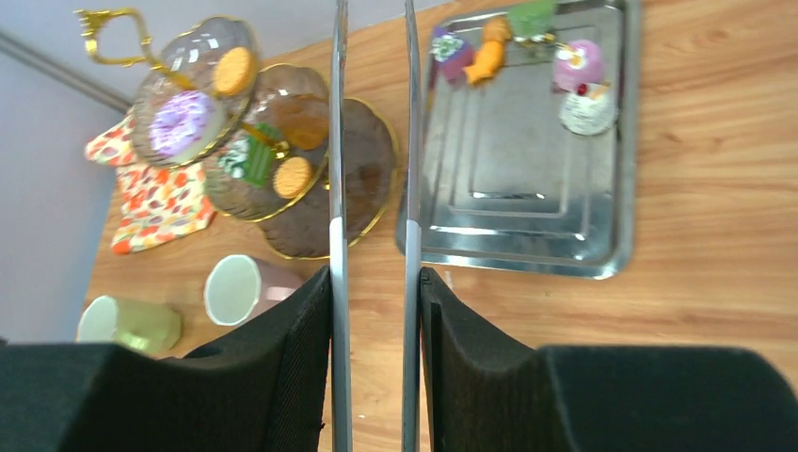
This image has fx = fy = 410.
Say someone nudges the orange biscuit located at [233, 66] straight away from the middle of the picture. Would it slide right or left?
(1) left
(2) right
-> 1
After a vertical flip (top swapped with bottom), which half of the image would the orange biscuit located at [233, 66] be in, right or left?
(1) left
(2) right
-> 1
